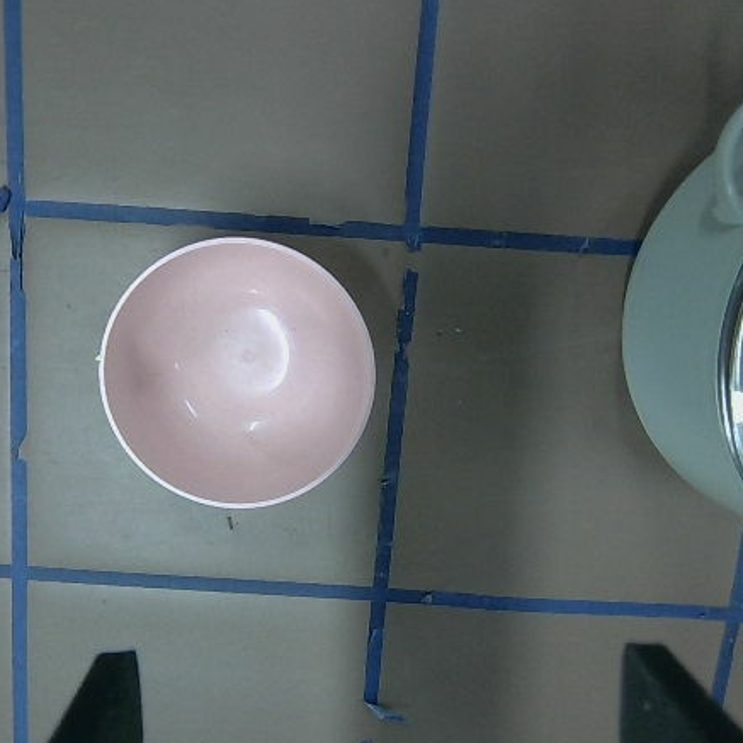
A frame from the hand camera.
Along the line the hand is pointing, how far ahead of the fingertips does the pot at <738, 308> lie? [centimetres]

20.3 cm

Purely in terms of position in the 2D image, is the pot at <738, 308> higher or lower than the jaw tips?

Higher

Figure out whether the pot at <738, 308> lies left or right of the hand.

Right

